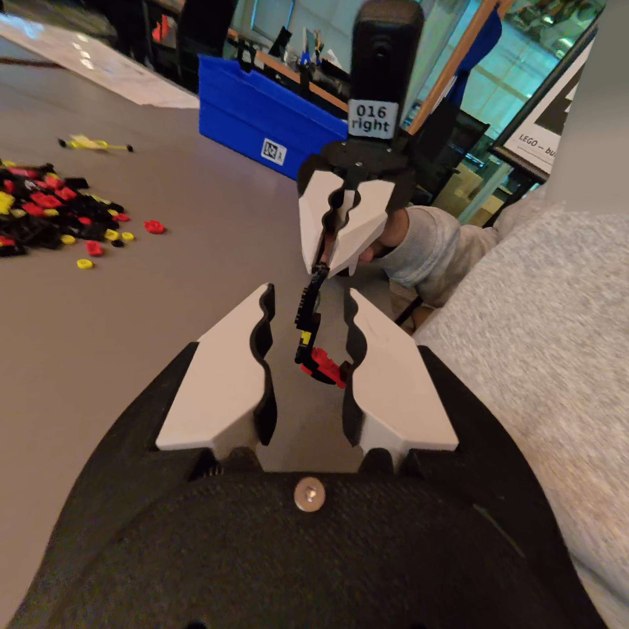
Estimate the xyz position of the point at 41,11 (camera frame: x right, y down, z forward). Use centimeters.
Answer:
(-291.7, -323.5, 281.9)

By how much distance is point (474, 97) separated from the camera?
4.62 meters

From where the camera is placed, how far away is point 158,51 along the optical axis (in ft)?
5.98

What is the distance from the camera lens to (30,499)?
10.8 centimetres

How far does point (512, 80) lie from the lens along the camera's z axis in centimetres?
443.5

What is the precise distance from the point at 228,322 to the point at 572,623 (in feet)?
0.35

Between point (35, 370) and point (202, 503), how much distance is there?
0.504ft

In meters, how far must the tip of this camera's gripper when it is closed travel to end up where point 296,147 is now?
0.42

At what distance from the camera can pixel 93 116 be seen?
348 millimetres

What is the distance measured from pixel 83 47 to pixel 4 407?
2.463 ft

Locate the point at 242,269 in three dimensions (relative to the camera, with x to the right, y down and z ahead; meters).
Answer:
(-0.072, -0.046, 0.265)

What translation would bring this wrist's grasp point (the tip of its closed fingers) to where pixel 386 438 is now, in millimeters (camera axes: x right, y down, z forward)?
(18, 46, -86)

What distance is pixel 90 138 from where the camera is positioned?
1.012 feet

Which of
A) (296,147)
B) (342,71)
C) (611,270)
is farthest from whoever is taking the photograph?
(342,71)

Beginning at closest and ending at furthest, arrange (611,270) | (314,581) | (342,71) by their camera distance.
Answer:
(314,581) < (611,270) < (342,71)

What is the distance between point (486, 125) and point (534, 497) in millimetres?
2632

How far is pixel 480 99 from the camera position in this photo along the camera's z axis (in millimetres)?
4630

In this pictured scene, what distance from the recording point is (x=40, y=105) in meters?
0.31

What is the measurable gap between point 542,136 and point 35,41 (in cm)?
100.2

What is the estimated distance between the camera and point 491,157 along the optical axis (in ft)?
13.13

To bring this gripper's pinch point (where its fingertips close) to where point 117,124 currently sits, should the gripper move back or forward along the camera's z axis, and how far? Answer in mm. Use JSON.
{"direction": "forward", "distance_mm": 208}

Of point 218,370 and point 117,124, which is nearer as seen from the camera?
point 218,370

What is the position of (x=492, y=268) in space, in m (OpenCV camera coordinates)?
(0.173, -0.045, 0.257)

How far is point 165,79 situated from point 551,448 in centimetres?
89.0

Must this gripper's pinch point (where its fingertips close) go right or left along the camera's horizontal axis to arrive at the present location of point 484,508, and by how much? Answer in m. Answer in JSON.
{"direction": "right", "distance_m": 0.033}

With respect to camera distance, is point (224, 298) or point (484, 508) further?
point (224, 298)

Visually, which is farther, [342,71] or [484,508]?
[342,71]
